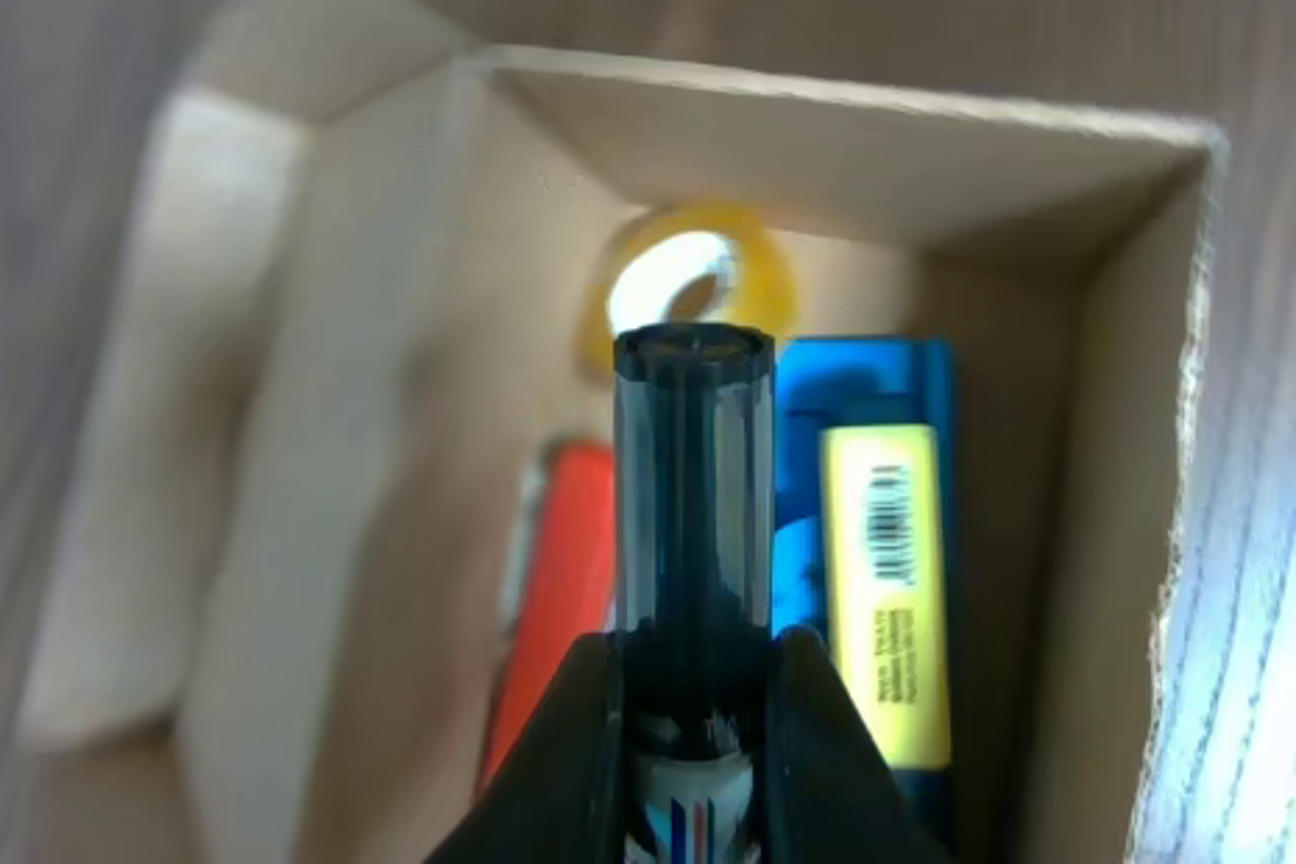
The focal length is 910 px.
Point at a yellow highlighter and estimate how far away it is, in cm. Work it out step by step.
Pixel: (879, 458)
Opposite edges: (828, 600), (942, 595)
Size in pixels = √((942 - 828)² + (600 - 595)²) = 114 px
Physical size ≈ 2.6 cm
Distance = focal length · physical size / size in pixels = 910 · 2.6 / 114 = 20.8 cm
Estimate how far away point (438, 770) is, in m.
0.216
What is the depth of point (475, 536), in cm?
21.4
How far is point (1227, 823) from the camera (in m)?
0.220
